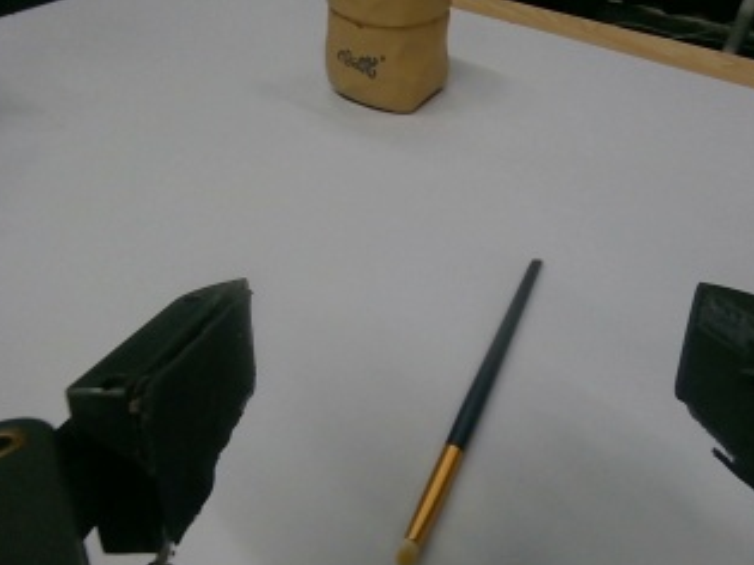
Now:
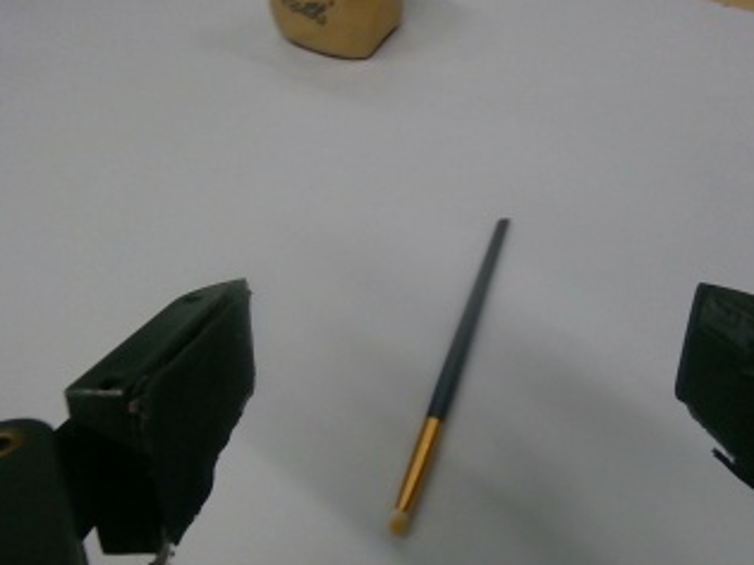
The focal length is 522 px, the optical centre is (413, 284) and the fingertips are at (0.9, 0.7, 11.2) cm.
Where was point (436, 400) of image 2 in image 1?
[457, 428]
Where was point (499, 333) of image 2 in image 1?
[525, 367]
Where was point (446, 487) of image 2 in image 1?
[461, 519]
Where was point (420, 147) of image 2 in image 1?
[455, 190]
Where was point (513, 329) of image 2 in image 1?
[538, 360]
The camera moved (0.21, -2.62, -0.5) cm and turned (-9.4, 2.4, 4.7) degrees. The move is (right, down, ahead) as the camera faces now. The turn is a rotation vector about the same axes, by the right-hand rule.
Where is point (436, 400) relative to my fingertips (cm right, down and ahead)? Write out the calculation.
Match in image 1: (457, 428)
Lens distortion: small
With the camera's turn undone = (457, 428) rotated by (9.4, -2.4, -4.7) degrees = (442, 336)
Parallax in y = 336 - 400 = -64 px
Pixels from centre = 336 - 284 = 52 px
Depth = (focal length × move down - pixels from centre × move ahead) / parallax = (522 × (-2.62) - 52 × (-0.5)) / (-64) = (-1367.64 - (-26)) / (-64) = -1341.64 / (-64) = 21.0 cm
Right of the camera = (x - centre x) × depth / focal length = (436 - 413) × 21.0 / 522 = 0.9 cm
Down from the camera = (y - centre y) × depth / focal length = (400 - 284) × 21.0 / 522 = 4.7 cm
Offset = (right, down, depth) - fingertips = (0.9, 4.7, 21.0) - (0.9, 0.7, 11.2) = (0.0, 4.0, 9.8) cm
Between the fingers? no
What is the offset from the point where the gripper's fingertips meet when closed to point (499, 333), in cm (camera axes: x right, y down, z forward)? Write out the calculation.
Match in image 1: (525, 367)
Lens distortion: small
With the camera's turn undone = (525, 367) rotated by (9.4, -2.4, -4.7) degrees = (504, 272)
Parallax in y = 272 - 333 = -61 px
Pixels from centre = 272 - 284 = -12 px
Depth = (focal length × move down - pixels from centre × move ahead) / parallax = (522 × (-2.62) - (-12) × (-0.5)) / (-61) = (-1367.64 - 6) / (-61) = -1373.64 / (-61) = 22.5 cm
Right of the camera = (x - centre x) × depth / focal length = (499 - 413) × 22.5 / 522 = 3.7 cm
Down from the camera = (y - centre y) × depth / focal length = (333 - 284) × 22.5 / 522 = 2.1 cm
Offset = (right, down, depth) - fingertips = (3.7, 2.1, 22.5) - (0.9, 0.7, 11.2) = (2.8, 1.4, 11.3) cm
Between the fingers? no
